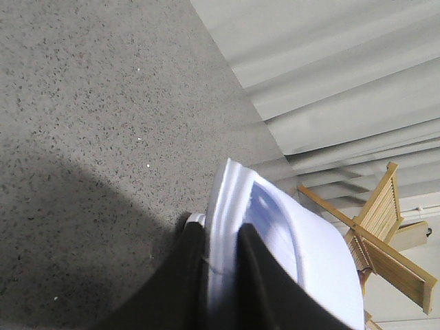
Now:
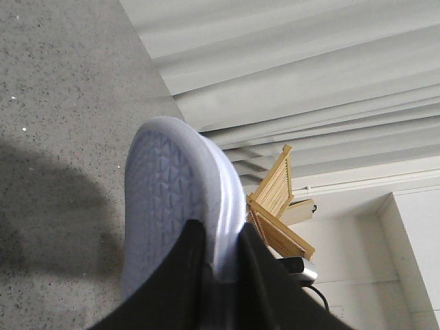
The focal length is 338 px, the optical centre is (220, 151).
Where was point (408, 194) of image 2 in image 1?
out of view
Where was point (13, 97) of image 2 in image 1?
[139, 139]
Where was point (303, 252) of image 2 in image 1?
[422, 282]
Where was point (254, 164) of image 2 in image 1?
[354, 185]
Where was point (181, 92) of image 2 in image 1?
[273, 116]
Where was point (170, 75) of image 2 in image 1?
[261, 102]
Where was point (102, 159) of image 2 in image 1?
[209, 188]
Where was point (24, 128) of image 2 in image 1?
[148, 165]
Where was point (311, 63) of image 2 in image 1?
[414, 72]
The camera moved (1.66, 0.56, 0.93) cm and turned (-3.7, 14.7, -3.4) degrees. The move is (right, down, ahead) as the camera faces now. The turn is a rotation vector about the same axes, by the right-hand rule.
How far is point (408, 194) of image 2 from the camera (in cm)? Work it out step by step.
Match in image 1: out of view, so can't triangulate
Estimated depth ≈ 165.2 cm
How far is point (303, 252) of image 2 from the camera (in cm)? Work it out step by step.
Match in image 1: (422, 282)
Lens distortion: small
Without the rotation = (422, 282) rotated by (3.7, -14.7, 3.4) degrees = (309, 253)
Parallax in x = 309 - 303 = 6 px, too small to triangulate
Estimated depth ≈ 95.1 cm
